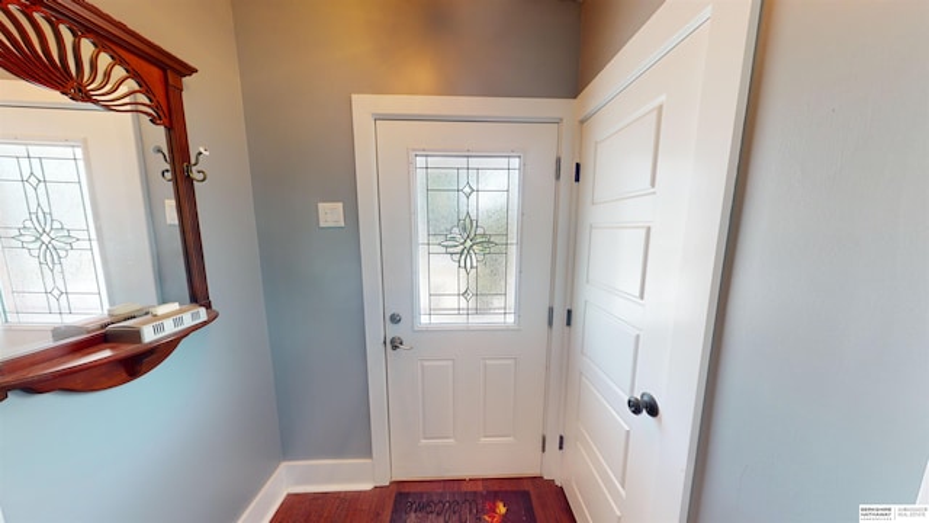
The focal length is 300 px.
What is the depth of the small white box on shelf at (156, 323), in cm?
83.5
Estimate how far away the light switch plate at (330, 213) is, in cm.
140.1
